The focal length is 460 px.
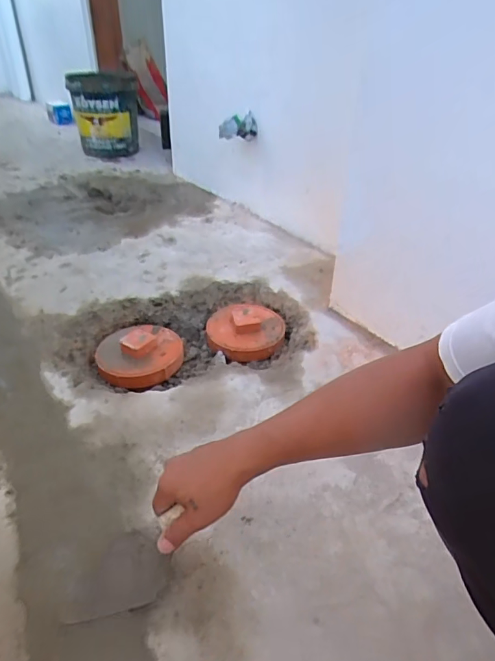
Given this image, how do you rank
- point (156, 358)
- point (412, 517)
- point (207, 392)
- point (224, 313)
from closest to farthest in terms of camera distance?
point (412, 517) → point (207, 392) → point (156, 358) → point (224, 313)

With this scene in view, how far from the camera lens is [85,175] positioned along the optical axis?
5.809ft

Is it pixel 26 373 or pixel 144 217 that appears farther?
pixel 144 217

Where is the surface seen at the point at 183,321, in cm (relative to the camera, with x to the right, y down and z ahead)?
(-14.7, -2.2, 105.4)

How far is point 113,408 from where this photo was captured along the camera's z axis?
0.774 metres

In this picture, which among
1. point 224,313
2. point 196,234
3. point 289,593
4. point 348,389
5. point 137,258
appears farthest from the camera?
point 196,234

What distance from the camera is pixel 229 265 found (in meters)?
1.175

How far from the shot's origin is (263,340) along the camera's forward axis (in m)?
0.976

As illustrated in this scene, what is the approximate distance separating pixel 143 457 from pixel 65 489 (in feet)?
0.377

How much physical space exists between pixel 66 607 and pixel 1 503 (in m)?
0.192

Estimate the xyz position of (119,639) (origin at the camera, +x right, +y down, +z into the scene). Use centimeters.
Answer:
(-13.7, 33.2, 48.9)

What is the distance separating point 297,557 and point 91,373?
55.5 centimetres

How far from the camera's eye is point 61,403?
2.569ft

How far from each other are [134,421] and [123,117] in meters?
1.627

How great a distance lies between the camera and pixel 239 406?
2.593 feet

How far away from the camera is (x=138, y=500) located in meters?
0.634

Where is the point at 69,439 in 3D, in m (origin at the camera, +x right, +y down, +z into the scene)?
(-0.282, 0.171, 0.718)

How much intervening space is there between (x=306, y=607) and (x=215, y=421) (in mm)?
316

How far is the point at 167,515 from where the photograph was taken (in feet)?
1.656

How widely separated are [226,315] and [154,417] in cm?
34.1

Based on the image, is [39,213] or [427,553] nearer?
[427,553]

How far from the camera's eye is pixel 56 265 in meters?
1.188
